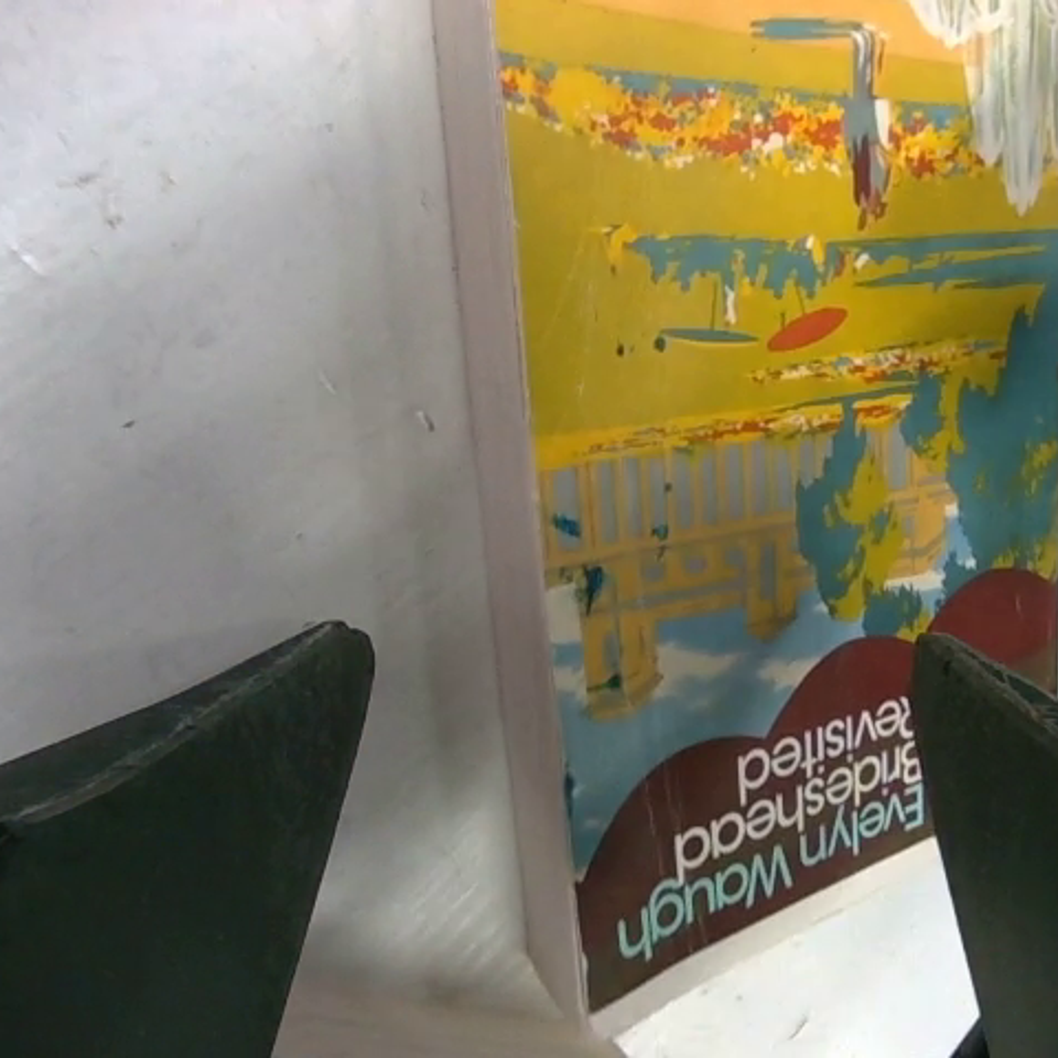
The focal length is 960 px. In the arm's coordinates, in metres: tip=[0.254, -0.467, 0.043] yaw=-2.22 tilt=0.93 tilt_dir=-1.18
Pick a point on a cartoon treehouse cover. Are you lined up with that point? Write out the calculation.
Cartoon treehouse cover: at (792, 155)
Spot straight below the gripper: (626, 645)
Error right in the picture ~ 0.032 m
Error up in the picture ~ 0.079 m
Picture right, in the arm's axes = (cos(yaw), sin(yaw)) = (cos(-2.22), sin(-2.22)) = (-0.605, -0.797)
Picture up, in the arm's axes = (-sin(yaw), cos(yaw)) = (0.797, -0.605)
Move = error right * picture right + error up * picture up = 0.032 * (-0.605, -0.797) + 0.079 * (0.797, -0.605) = (0.044, -0.073) m
New position = tip + move = (0.254, -0.467) + (0.044, -0.073) = (0.298, -0.540) m
Length of the move = sqrt(0.044**2 + (-0.073)**2) = 0.085 m
Lined up (within 0.02 m)? 0.085 >= 0.02, so no
